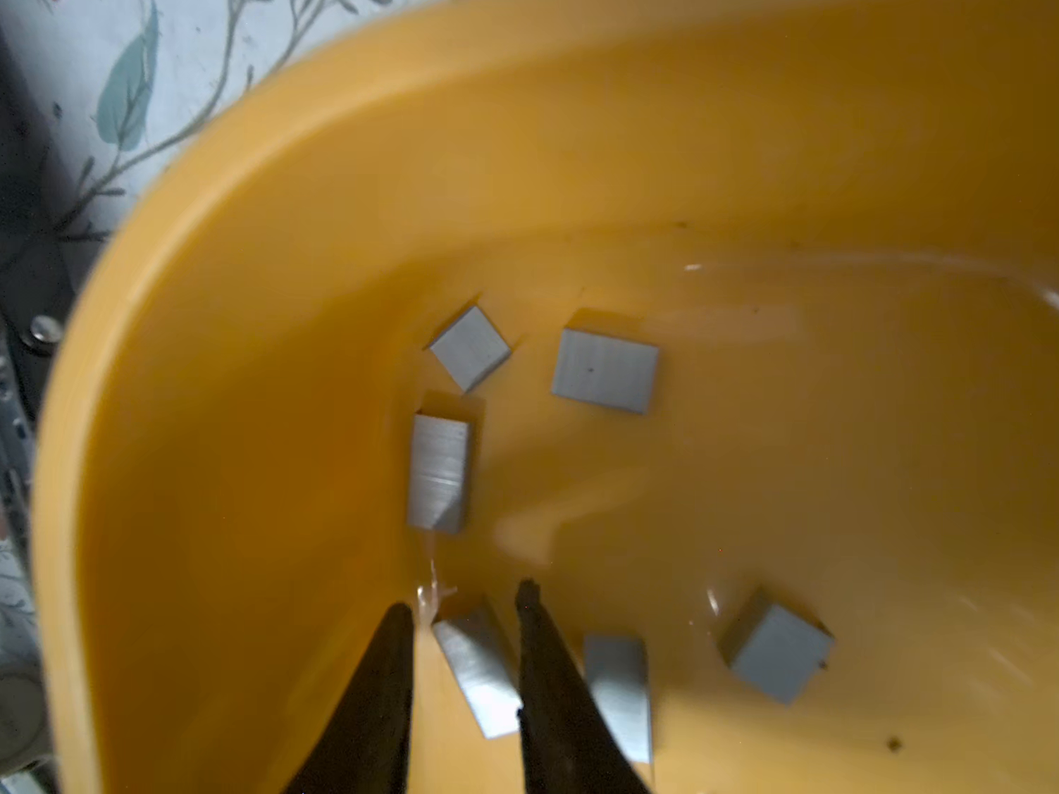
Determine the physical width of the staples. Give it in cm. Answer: 1.2 centimeters.
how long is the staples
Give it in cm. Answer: 2.7 centimeters.
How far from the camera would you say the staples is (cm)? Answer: 10.5 centimeters.
